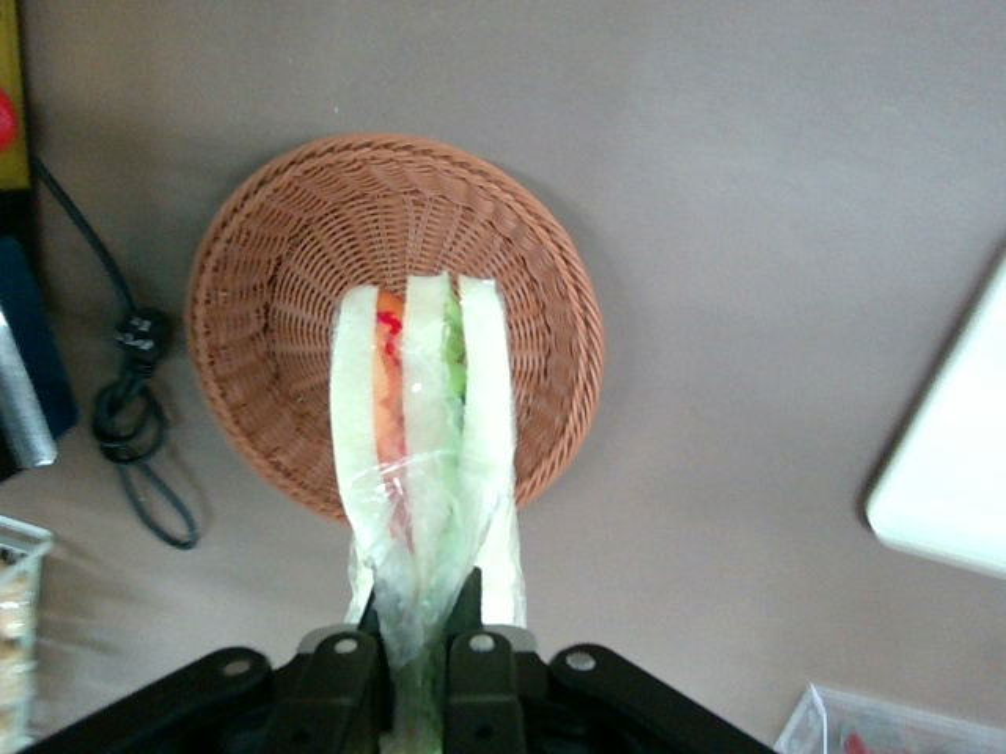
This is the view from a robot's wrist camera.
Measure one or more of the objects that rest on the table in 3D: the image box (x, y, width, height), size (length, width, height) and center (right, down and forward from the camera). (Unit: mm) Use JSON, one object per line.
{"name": "black coiled cable", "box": [31, 156, 167, 394], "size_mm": [311, 86, 29], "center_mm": [-299, -10, 486]}

